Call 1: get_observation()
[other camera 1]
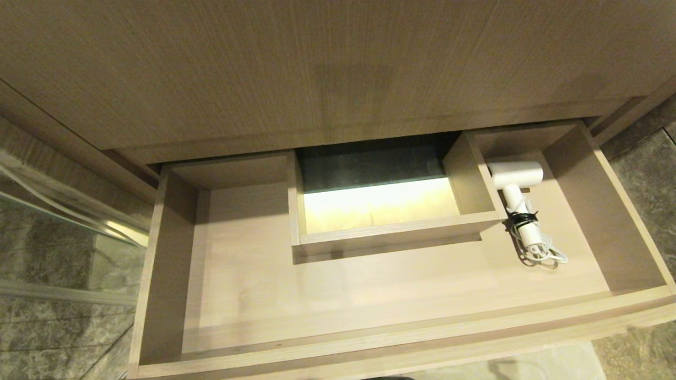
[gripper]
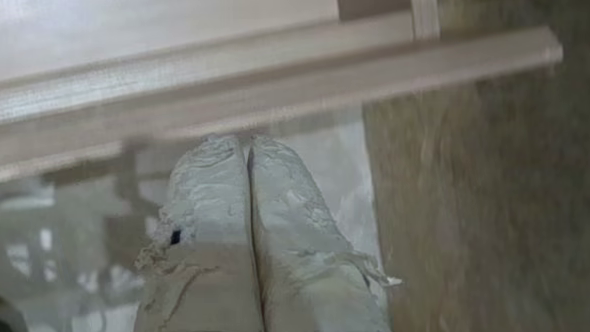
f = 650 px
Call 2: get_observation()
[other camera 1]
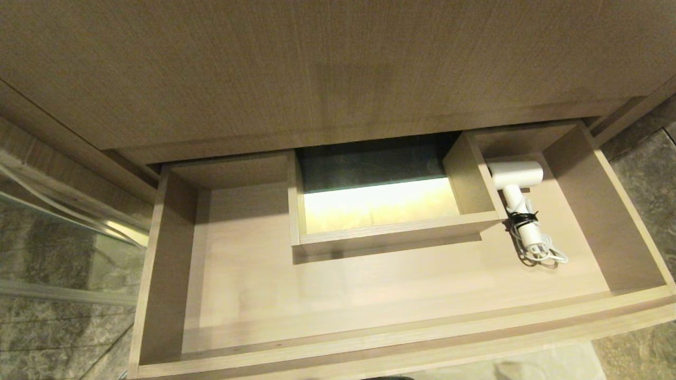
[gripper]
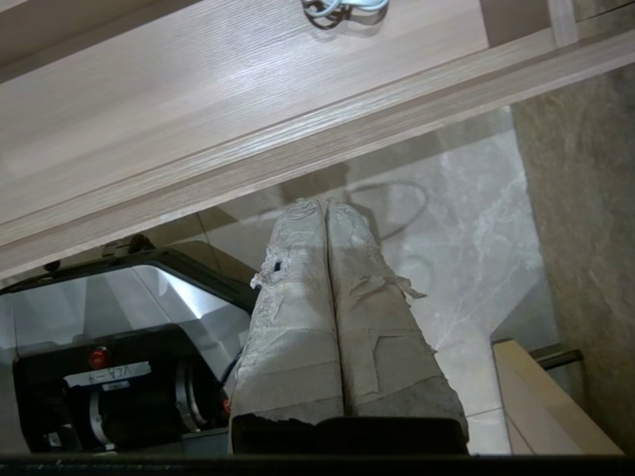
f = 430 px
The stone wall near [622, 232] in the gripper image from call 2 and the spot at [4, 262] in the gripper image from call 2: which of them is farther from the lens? The stone wall near [622, 232] in the gripper image from call 2 is further.
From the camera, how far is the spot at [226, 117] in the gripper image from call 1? That's 34.1 cm.
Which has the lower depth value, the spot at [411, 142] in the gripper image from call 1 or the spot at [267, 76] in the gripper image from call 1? Pretty sure it's the spot at [267, 76] in the gripper image from call 1.
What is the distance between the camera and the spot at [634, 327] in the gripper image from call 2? Roughly 61.1 cm.
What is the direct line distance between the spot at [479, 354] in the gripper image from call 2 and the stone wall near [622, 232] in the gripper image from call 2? It's about 39.4 cm.
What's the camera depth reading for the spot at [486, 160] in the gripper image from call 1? Roughly 63.0 cm.
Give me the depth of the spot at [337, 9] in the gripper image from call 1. It's about 55.0 cm away.
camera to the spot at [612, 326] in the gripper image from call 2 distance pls I'd say 66.6 cm.
